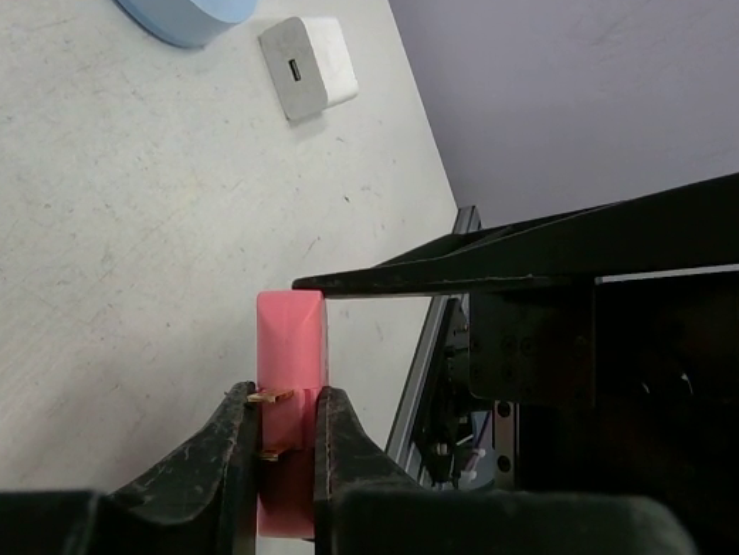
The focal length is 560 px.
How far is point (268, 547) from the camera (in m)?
0.107
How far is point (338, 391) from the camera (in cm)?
13.9
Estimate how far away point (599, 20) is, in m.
0.561
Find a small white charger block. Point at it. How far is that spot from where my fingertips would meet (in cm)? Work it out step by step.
Where the fingertips would meet: pixel (294, 398), depth ~ 14.9 cm
Small white charger block: pixel (304, 50), depth ~ 32.8 cm
Ahead = object depth - fingertip depth = 32.8 - 14.9 = 17.9 cm
Right of the fingertips ~ -0.1 cm
Down from the fingertips ~ -18.6 cm
Straight-line distance = sqrt(ahead**2 + right**2 + down**2) = sqrt(17.9**2 + (-0.1)**2 + (-18.6)**2) = 25.8 cm
